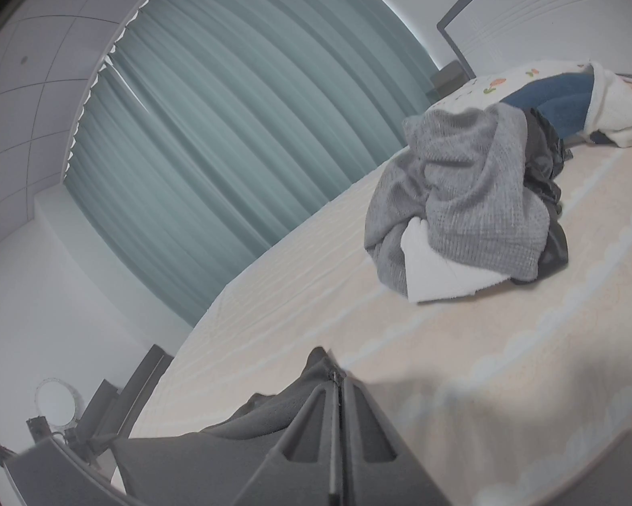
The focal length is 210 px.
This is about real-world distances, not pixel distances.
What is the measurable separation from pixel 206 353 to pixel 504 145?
80.6 centimetres

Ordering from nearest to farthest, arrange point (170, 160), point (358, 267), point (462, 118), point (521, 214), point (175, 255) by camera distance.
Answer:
1. point (521, 214)
2. point (462, 118)
3. point (358, 267)
4. point (170, 160)
5. point (175, 255)

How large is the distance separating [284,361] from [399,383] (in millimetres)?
182

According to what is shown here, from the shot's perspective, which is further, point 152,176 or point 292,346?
point 152,176

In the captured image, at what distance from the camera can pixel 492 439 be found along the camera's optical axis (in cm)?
6.4

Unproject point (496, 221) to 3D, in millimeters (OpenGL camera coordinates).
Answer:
(118, 24, -108)

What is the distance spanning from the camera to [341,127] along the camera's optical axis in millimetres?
1189

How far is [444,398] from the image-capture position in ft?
0.346

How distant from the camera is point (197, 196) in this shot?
149.9 cm

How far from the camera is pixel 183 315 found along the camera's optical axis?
220.4 centimetres

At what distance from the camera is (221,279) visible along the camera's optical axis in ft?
6.081

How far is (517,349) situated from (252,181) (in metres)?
1.537

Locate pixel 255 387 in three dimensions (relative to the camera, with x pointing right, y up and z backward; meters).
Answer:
(-0.093, -0.197, -0.268)

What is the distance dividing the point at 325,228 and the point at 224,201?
3.556 feet

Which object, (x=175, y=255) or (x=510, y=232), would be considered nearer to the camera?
(x=510, y=232)

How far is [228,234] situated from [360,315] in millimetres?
1580

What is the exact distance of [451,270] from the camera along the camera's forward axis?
14.9cm

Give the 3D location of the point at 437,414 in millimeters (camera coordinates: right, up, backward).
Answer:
(80, -107, -100)

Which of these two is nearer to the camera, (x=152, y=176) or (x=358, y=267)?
(x=358, y=267)

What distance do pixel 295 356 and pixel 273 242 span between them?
4.526ft

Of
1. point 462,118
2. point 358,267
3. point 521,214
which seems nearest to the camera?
point 521,214

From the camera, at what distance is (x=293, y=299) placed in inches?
16.99

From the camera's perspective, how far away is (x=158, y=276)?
1948 mm
